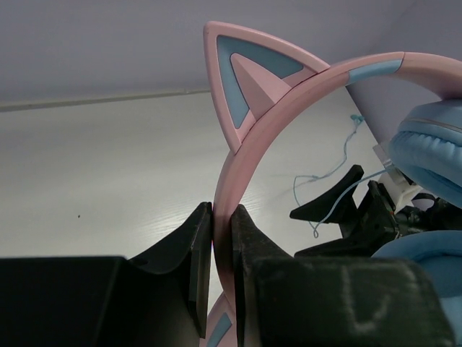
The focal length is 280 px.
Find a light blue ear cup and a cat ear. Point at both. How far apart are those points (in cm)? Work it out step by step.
Light blue ear cup: pixel (426, 147), depth ≈ 13.3 cm
Cat ear: pixel (254, 66), depth ≈ 11.6 cm
Gap in the image plane ≈ 8.9 cm
Depth gap = 13.3 - 11.6 = 1.7 cm
Distance = √(gap in the image plane² + depth gap²) = √(8.9² + 1.7²) = 9.1 cm
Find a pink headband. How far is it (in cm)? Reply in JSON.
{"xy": [275, 99], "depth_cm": 11.9}
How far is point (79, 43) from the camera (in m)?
0.508
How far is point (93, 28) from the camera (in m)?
0.493
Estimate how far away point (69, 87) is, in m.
0.590
